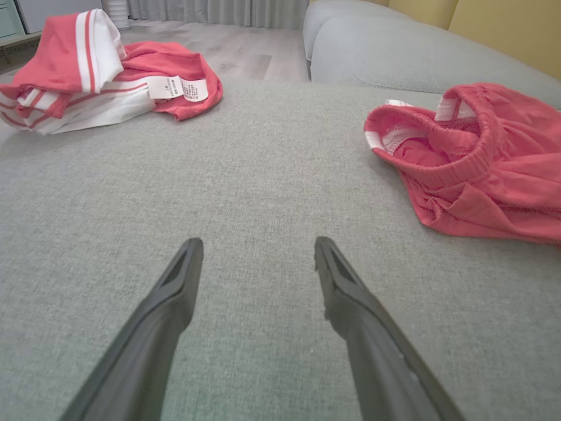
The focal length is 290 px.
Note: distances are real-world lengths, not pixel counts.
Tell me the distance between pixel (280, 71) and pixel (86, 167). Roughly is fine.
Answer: About 187 centimeters.
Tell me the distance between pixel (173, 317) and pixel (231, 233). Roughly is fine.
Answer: About 10 centimeters.
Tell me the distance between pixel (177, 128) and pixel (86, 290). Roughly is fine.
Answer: About 17 centimeters.
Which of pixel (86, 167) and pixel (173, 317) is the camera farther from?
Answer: Pixel (86, 167).
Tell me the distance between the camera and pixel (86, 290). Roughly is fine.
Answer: About 14 centimeters.
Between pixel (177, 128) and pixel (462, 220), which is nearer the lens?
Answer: Pixel (462, 220).
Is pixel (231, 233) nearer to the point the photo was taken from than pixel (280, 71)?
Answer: Yes.
